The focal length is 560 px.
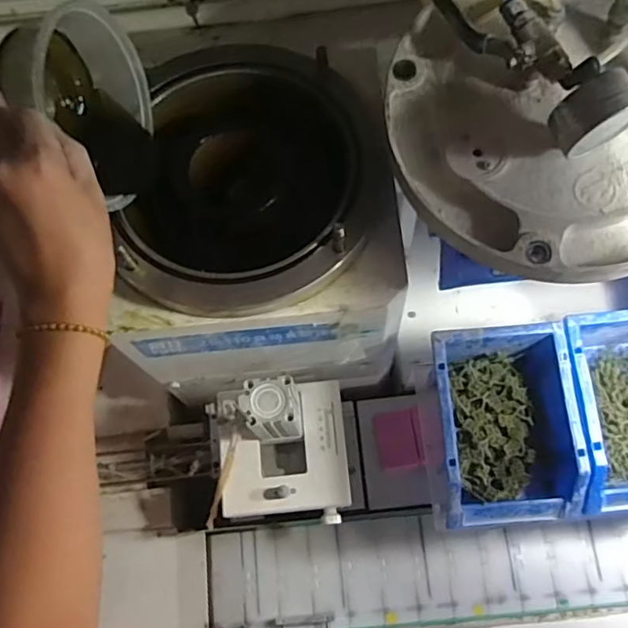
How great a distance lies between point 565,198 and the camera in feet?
1.295

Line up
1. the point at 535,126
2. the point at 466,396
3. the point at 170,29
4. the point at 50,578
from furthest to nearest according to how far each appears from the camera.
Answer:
the point at 170,29 > the point at 466,396 > the point at 535,126 > the point at 50,578

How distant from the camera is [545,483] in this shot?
0.527 meters

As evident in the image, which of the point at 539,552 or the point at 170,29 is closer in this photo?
the point at 539,552

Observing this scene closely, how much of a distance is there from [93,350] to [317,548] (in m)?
0.380

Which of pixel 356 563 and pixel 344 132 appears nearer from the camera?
pixel 344 132

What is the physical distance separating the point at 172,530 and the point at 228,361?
248mm

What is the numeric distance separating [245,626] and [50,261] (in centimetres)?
45.4

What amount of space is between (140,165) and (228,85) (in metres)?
0.103

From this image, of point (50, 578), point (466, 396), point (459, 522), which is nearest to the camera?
point (50, 578)

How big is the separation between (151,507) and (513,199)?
52.1 centimetres

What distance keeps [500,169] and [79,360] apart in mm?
308

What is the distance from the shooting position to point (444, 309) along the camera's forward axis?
0.716m

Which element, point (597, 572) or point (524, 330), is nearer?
point (524, 330)

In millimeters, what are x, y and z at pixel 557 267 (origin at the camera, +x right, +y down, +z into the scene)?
(163, -29, 378)

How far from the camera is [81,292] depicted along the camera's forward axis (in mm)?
354

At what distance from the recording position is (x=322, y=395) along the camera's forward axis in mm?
576

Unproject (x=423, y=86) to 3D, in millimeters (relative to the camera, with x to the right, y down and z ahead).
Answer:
(81, -163, 431)

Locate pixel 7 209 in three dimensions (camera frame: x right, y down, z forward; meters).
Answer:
(-0.174, -0.057, 0.337)

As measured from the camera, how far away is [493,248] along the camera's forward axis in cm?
38.7

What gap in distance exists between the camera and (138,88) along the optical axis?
48.8cm

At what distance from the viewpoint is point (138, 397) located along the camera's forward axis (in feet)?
2.330

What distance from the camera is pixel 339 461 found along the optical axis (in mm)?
559
